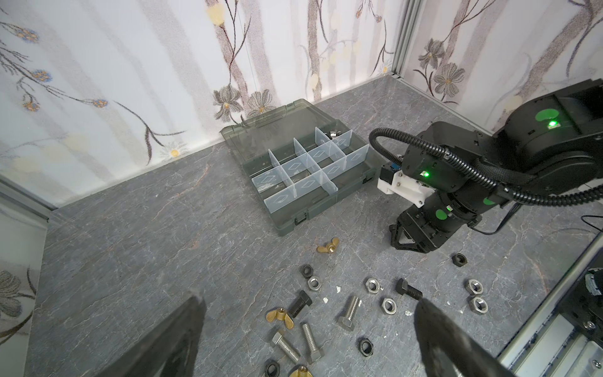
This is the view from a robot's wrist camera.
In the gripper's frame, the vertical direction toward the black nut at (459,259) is down.
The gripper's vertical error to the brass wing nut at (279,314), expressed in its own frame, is 0.255 metres down.
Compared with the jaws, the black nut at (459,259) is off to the right.
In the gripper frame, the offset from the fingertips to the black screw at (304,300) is 0.004 metres left, 0.241 metres down and 0.181 metres forward.
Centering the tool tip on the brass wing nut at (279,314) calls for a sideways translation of 0.046 metres left.
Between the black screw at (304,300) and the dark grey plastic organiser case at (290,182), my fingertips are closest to the black screw.
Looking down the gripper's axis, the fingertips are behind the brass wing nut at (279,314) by 0.166 metres.
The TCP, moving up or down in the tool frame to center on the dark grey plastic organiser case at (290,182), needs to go 0.122 metres down.
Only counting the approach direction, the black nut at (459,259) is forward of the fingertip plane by 0.246 metres.
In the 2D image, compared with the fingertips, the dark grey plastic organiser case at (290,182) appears higher.
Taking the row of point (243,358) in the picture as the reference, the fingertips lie above it.
